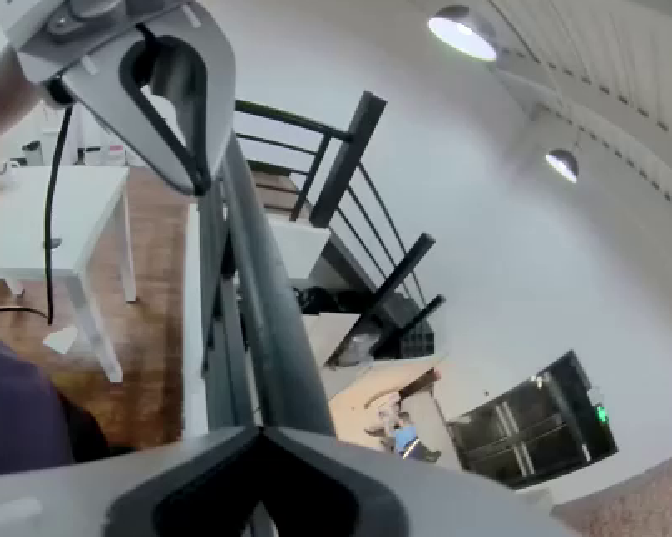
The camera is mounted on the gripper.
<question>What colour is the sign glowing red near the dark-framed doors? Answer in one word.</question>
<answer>Green</answer>
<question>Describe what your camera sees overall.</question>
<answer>The view is tilted and looks over a dark metal railing inside a tall room with white walls, hanging lamps and a staircase. On the left there is a white table on a brown wooden floor, and on the lower right a dark-framed glass door or window can be seen on the level below. Parts of the gripper show at the upper left and along the bottom.</answer>
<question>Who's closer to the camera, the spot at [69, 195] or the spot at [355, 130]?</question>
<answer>The spot at [69, 195].</answer>
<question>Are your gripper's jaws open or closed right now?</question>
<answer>They are open.</answer>
